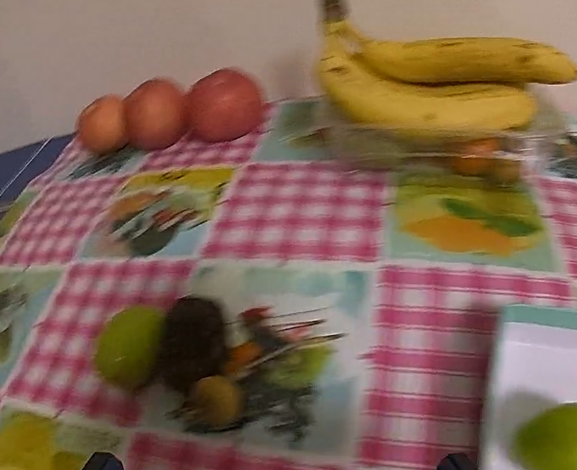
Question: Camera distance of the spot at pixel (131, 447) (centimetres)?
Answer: 20.3 centimetres

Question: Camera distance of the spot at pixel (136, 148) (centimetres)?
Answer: 46.0 centimetres

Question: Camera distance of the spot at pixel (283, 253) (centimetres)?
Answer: 28.2 centimetres

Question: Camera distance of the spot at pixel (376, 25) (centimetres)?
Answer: 39.5 centimetres

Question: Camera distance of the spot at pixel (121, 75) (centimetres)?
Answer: 49.8 centimetres

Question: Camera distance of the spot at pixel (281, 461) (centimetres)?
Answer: 18.6 centimetres

